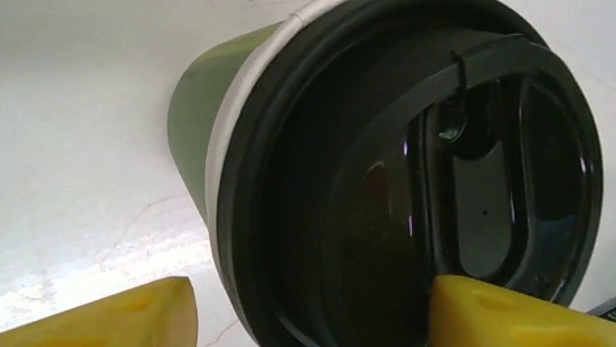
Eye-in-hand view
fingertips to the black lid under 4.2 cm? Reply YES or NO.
YES

